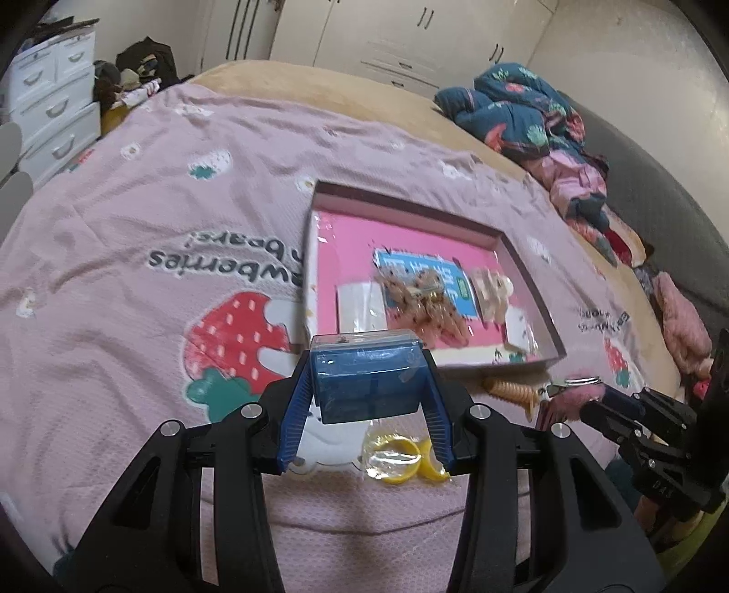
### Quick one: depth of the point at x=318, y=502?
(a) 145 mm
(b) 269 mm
(a)

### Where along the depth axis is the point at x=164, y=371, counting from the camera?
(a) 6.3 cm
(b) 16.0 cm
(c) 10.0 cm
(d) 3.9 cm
(b)

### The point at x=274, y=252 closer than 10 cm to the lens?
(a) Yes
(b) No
(b)

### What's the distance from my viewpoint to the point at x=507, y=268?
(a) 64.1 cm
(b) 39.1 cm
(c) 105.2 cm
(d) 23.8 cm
(b)

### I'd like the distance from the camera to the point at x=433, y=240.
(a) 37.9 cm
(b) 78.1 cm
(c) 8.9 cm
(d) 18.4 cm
(a)

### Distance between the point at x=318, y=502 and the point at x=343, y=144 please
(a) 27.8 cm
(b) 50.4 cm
(b)

